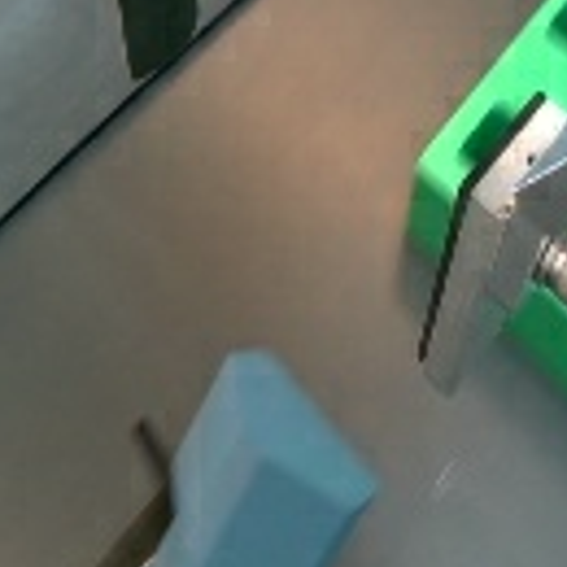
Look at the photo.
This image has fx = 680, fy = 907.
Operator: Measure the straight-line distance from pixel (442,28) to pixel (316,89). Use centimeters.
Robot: 9.4cm.
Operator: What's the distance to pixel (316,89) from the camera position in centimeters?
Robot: 45.0cm.
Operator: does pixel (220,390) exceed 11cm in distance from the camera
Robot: Yes.
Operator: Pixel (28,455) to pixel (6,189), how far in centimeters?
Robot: 12.7cm.
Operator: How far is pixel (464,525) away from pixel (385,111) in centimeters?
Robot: 20.2cm.
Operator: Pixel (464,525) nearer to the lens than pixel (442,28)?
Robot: Yes.
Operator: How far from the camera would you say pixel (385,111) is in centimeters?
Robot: 44.2cm.
